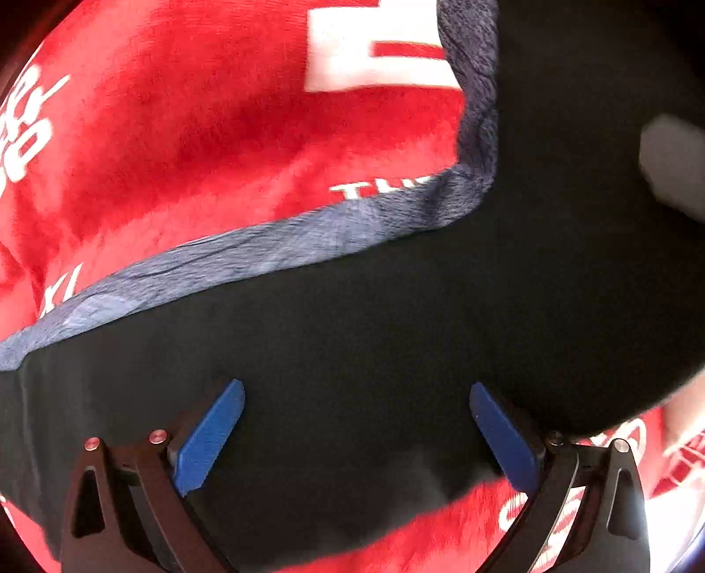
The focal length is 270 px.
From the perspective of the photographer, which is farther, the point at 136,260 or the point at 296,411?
the point at 136,260

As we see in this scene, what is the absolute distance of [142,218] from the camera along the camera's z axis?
6.82 inches

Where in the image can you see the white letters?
[384, 187]

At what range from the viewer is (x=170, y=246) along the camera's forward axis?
161 mm

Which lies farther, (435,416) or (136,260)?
(136,260)

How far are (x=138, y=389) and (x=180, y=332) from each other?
49 millimetres

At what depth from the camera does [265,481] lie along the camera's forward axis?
0.108 m

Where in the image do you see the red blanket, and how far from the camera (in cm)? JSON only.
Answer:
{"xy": [198, 132], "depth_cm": 14.7}

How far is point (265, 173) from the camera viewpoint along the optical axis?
0.191 m

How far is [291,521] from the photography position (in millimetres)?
99

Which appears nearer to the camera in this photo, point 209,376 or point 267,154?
point 209,376

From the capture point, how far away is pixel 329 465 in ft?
0.376

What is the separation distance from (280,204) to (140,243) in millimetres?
120

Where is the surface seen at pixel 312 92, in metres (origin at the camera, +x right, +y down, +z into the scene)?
(-0.029, -0.150, 0.153)

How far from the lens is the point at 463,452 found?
0.114 meters

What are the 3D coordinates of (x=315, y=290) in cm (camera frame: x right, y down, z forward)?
(-2.1, -0.5, 15.3)

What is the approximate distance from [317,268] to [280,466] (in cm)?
11.1

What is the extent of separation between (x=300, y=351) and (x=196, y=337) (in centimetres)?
6.2

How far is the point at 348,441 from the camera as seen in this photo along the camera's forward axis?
121mm

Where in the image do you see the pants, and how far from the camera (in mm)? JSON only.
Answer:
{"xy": [397, 353], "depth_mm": 140}
